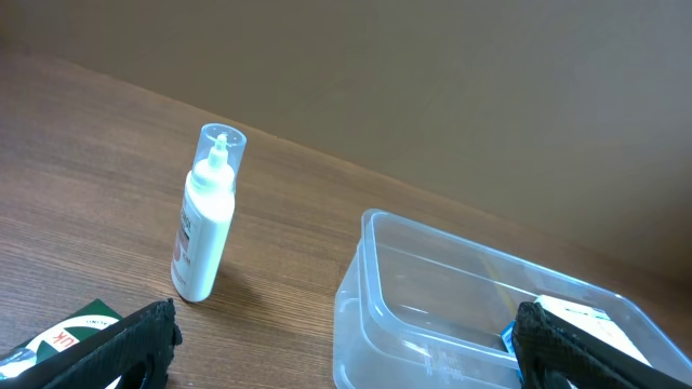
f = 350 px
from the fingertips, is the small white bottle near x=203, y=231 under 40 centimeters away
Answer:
yes
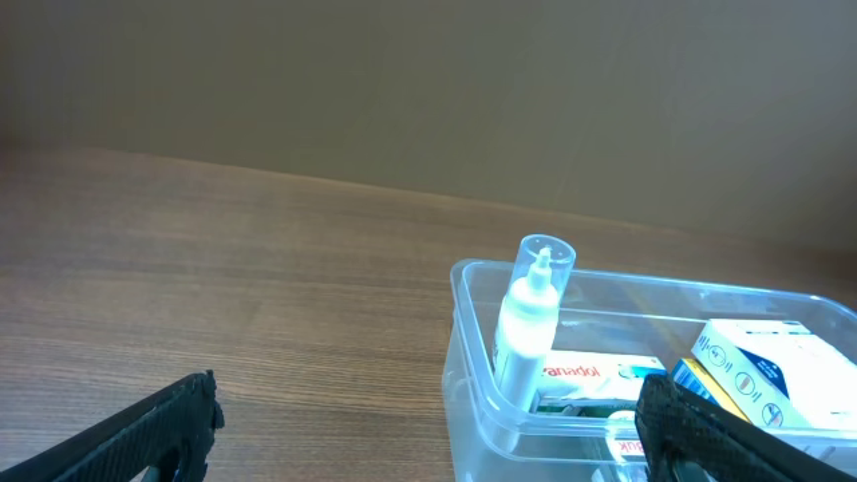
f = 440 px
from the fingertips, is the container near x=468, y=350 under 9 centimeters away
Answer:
no
